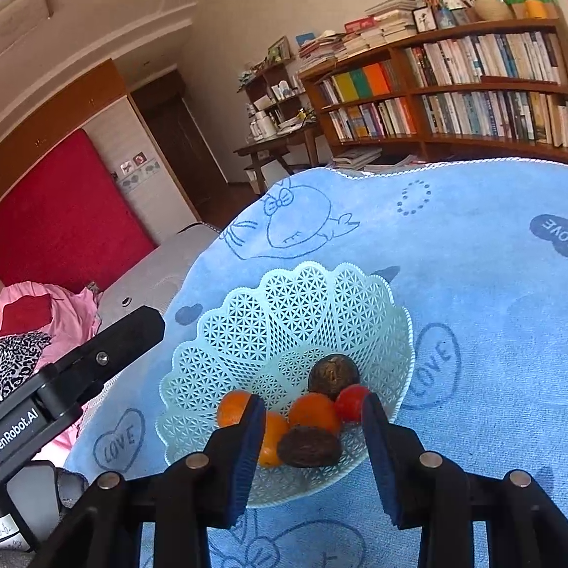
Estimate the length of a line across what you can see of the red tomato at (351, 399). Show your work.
Physical size ≈ 2.7 cm
Endpoints: (344, 421), (357, 384)
Apparent size = √((357 − 344)² + (421 − 384)²) = 39 px
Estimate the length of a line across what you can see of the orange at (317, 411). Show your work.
Physical size ≈ 3.4 cm
Endpoints: (291, 406), (338, 416)
Apparent size = √((338 − 291)² + (416 − 406)²) = 48 px
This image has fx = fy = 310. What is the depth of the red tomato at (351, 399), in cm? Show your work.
Distance from the camera = focal length × physical size / apparent size = 310 × 2.7 / 39 = 21.5 cm
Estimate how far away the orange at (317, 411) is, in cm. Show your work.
Distance from the camera = focal length × physical size / apparent size = 310 × 3.4 / 48 = 22.0 cm
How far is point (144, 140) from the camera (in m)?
2.710
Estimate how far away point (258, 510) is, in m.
0.194
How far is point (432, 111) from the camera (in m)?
1.140
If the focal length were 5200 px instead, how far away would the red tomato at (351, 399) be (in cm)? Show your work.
Distance from the camera = focal length × physical size / apparent size = 5200 × 2.7 / 39 = 360.0 cm
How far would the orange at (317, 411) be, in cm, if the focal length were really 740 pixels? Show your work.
Distance from the camera = focal length × physical size / apparent size = 740 × 3.4 / 48 = 52.4 cm
